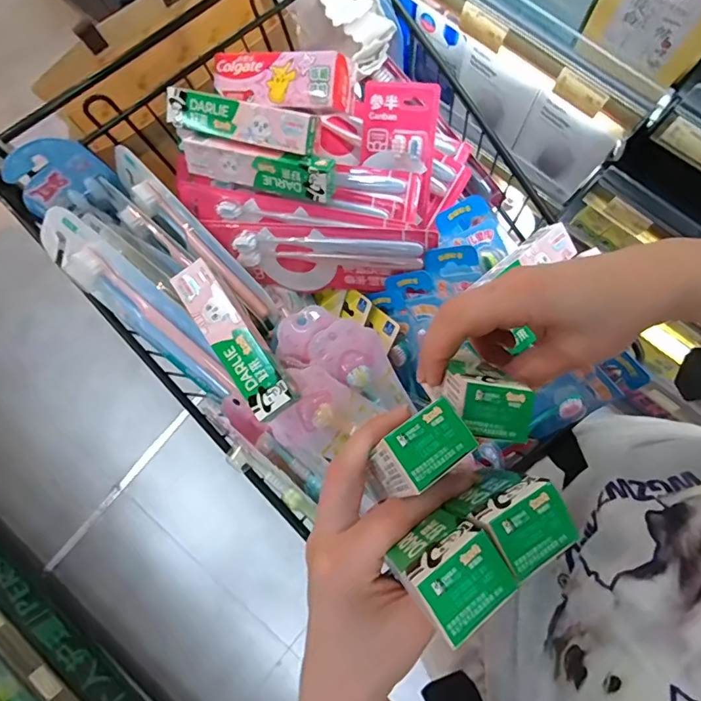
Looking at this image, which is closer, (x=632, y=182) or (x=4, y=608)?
(x=632, y=182)

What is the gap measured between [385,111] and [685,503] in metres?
0.420

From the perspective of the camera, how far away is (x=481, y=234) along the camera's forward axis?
0.460m

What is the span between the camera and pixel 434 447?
203 mm

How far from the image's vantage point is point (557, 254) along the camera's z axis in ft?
1.445

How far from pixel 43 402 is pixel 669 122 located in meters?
1.624

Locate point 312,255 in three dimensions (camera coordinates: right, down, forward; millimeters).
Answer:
(-38, -98, 486)

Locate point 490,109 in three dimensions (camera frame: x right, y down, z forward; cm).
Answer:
(22.6, -38.9, 73.4)

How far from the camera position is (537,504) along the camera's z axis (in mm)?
198

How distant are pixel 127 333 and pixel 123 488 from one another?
1106 millimetres

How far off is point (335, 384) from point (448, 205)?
0.223 meters

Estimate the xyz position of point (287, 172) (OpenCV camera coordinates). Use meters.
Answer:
(-0.058, -0.169, 0.447)

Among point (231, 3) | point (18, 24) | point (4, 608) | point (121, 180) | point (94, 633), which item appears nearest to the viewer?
point (121, 180)

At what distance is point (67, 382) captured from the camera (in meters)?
1.463

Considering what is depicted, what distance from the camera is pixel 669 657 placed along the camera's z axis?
23.5cm

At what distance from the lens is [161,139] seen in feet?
1.844

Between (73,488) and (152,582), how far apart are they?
1.153ft

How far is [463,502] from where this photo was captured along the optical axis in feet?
0.762

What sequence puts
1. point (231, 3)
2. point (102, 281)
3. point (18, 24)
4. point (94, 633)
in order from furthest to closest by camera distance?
1. point (18, 24)
2. point (94, 633)
3. point (231, 3)
4. point (102, 281)

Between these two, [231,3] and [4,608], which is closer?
[231,3]

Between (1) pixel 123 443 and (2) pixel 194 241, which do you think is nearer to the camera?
(2) pixel 194 241

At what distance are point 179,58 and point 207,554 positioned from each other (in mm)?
1317

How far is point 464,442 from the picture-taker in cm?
20.5
